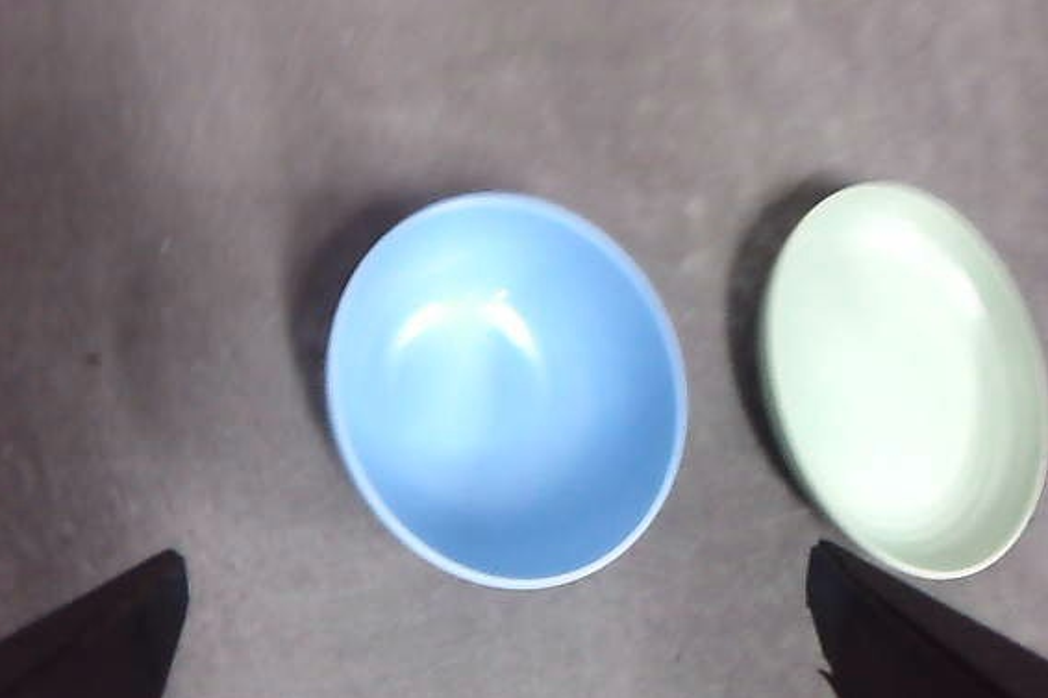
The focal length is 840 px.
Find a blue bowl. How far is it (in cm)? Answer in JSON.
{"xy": [510, 402], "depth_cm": 34.3}
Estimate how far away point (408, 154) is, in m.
0.349
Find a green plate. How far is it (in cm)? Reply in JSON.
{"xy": [904, 374], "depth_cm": 44.8}
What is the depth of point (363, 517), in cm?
31.3
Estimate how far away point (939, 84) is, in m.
0.521
